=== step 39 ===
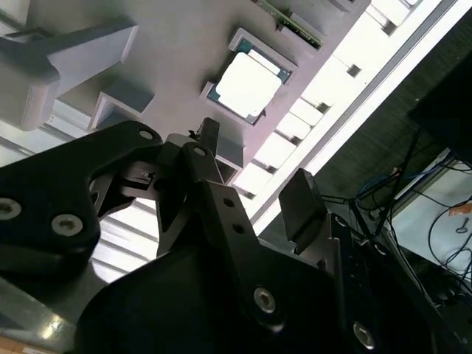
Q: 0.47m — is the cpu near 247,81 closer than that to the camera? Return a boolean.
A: True
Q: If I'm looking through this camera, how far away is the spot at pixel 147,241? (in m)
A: 0.365m.
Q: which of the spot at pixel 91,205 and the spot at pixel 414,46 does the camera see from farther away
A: The spot at pixel 414,46.
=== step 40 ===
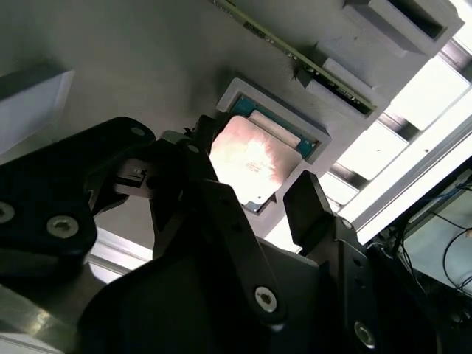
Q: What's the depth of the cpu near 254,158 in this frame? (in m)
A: 0.148m.
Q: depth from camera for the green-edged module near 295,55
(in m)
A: 0.116m.
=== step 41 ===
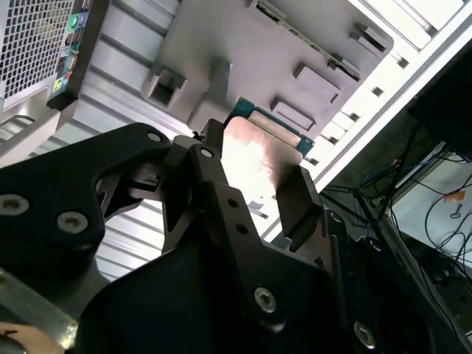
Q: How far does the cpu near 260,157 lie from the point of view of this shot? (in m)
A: 0.145m.
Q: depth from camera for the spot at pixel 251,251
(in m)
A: 0.074m.
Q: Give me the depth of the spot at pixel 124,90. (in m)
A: 0.354m.
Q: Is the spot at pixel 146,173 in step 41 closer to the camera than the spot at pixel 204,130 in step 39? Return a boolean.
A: True
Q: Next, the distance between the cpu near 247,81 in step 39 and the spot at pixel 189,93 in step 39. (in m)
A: 0.054m.
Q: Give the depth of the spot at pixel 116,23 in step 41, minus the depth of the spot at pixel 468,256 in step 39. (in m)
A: -1.050m.
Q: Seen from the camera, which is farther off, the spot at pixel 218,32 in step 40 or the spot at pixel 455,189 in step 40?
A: The spot at pixel 455,189 in step 40.
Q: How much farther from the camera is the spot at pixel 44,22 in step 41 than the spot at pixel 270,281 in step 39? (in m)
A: 0.155m.
